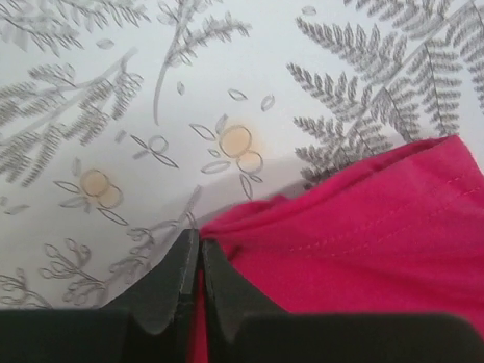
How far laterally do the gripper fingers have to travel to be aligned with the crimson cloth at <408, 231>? 0.076 meters to the right
